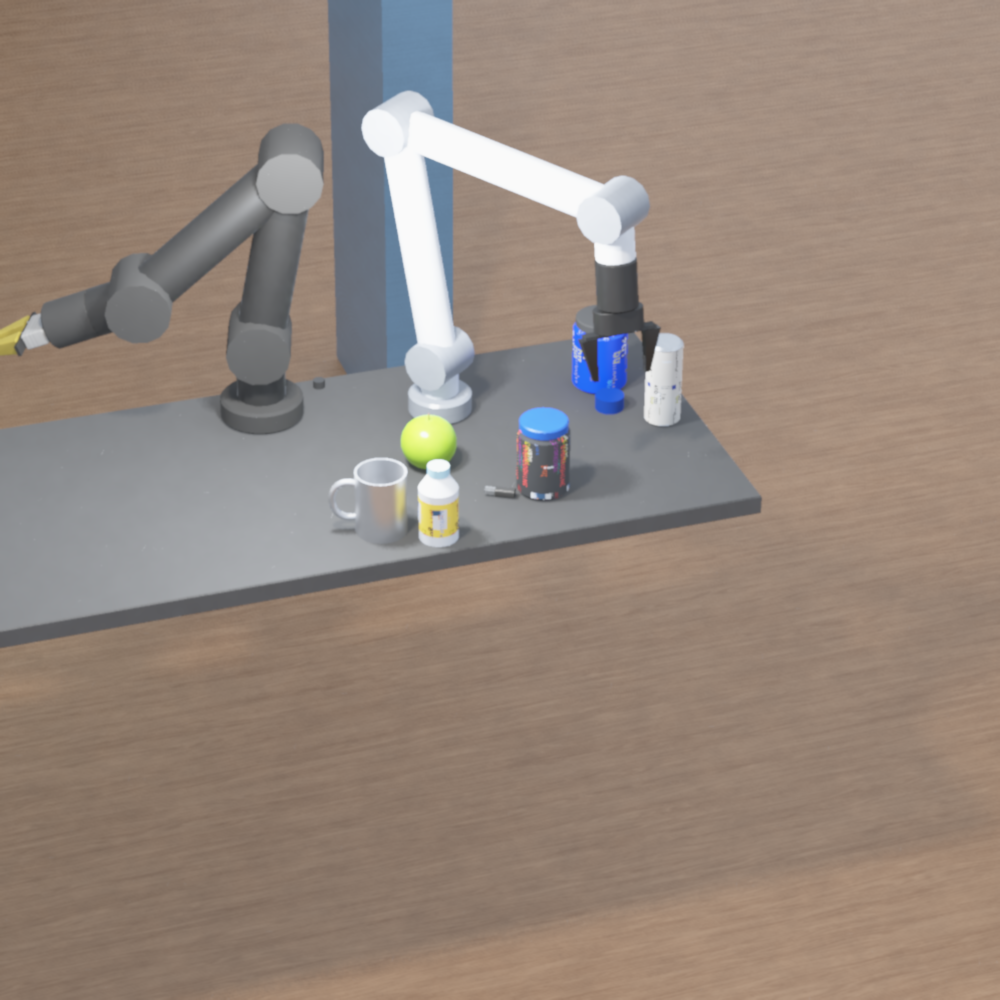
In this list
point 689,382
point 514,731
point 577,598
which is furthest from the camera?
point 689,382

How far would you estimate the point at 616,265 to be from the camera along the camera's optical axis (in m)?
4.098

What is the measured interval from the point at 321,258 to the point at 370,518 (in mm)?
2642

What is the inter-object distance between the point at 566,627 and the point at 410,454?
123.9 centimetres

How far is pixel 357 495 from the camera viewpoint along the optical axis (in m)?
4.088

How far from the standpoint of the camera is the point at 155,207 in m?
6.871

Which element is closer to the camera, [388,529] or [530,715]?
[388,529]

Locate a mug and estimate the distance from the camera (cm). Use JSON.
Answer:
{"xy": [376, 500], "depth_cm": 407.1}

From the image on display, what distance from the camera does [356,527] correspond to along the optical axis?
4123mm

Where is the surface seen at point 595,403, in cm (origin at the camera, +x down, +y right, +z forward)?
(-14.4, 14.3, 442.3)

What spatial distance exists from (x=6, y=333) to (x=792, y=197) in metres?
3.013

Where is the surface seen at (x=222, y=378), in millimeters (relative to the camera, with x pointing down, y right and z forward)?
(-255, -582, 6194)

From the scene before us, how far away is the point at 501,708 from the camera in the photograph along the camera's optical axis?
204.99 inches

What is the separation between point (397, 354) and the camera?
5.861 meters

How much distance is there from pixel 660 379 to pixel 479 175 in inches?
16.76

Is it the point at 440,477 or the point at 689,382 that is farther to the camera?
the point at 689,382

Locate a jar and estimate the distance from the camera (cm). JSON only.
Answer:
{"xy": [543, 454], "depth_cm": 415.9}

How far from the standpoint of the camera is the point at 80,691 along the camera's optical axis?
524.1 centimetres

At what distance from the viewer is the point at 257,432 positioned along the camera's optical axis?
4352 mm
